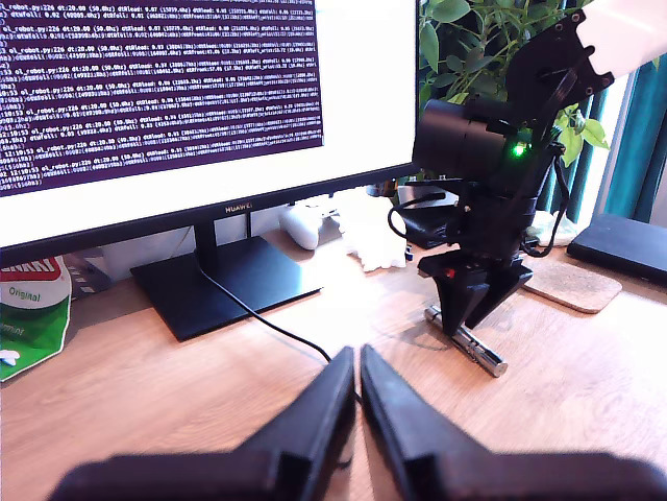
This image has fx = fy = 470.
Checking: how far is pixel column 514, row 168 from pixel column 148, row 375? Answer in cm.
~37.9 cm
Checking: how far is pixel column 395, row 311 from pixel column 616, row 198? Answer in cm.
~181.7 cm
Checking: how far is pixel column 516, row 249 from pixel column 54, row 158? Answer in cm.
~41.4 cm
